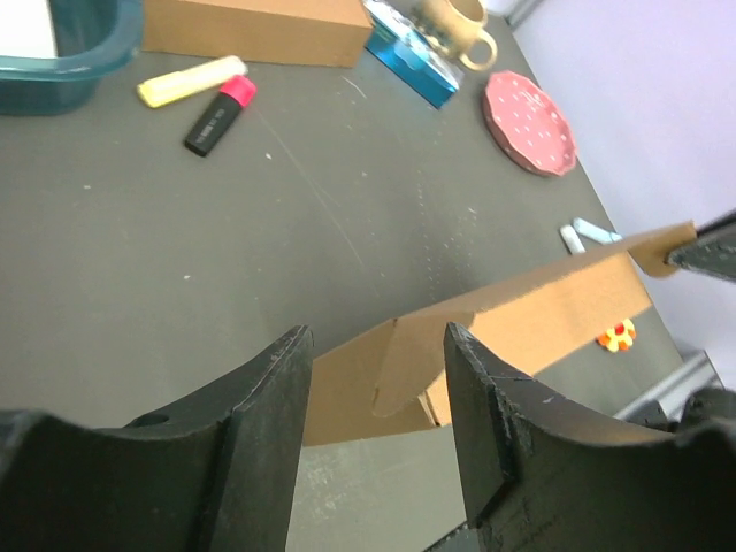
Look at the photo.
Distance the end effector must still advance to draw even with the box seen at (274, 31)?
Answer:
42.4 centimetres.
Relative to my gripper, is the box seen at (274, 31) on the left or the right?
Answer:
Left.
